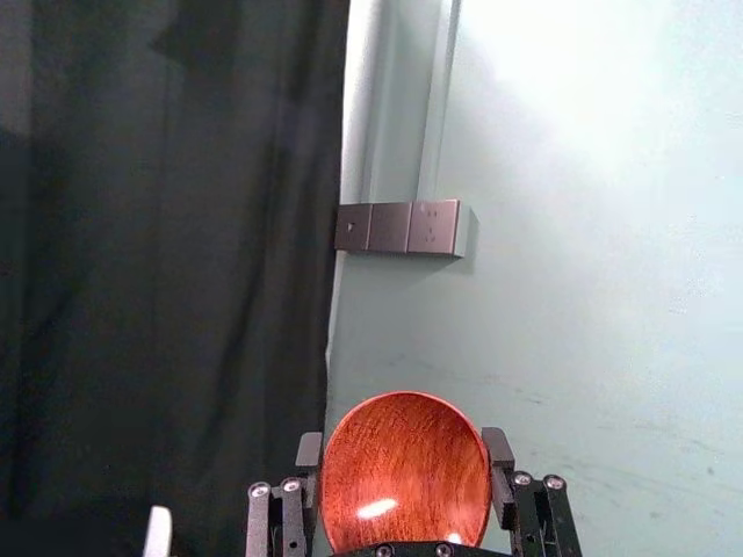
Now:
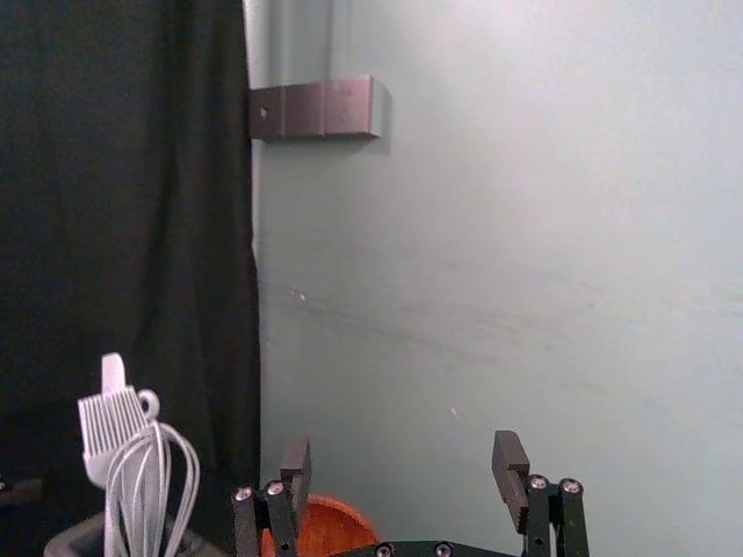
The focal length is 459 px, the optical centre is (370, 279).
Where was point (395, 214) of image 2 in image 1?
[475, 337]
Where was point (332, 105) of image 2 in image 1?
[417, 224]
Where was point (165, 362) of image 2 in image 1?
[226, 467]
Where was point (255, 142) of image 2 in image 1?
[340, 253]
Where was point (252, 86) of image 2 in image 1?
[342, 202]
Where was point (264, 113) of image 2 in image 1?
[350, 227]
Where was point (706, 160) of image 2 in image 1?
out of view
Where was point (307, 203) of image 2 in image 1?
[384, 317]
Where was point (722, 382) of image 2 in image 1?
out of view
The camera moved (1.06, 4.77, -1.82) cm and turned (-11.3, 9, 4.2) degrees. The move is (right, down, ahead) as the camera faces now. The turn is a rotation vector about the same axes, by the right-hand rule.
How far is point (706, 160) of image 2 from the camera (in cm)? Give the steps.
Match in image 1: out of view, so can't triangulate
Estimated depth ~ 54.0 cm
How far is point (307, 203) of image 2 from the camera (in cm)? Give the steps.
Match in image 1: (384, 317)
Lens distortion: small
With the camera's turn undone = (384, 317) rotated by (11.3, -9, -4.2) degrees = (311, 228)
Parallax in y = 228 - 203 = 25 px
Pixels from centre = 228 - 279 = -51 px
Depth = (focal length * move down - pixels from centre * move ahead) / parallax = (459 * 4.77 - (-51) * (-1.82)) / 25 = (2189.43 - 92.82) / 25 = 2096.61 / 25 = 83.9 cm
